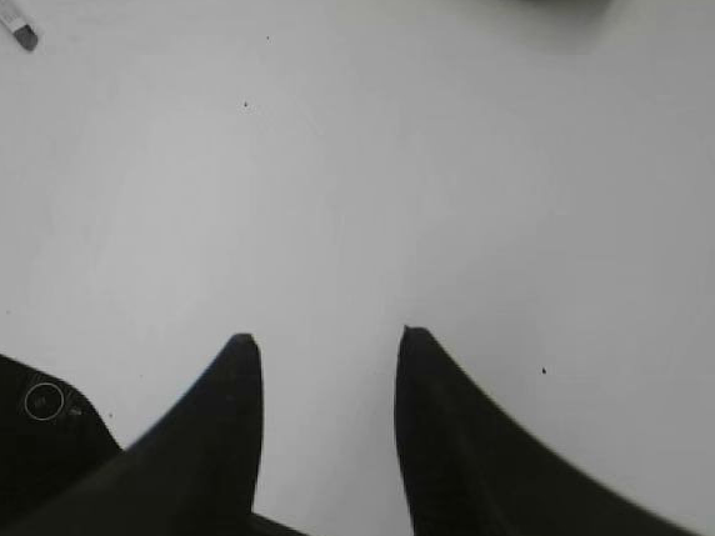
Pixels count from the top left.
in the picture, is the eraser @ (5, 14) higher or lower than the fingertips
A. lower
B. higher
B
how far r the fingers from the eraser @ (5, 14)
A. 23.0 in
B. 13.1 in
B
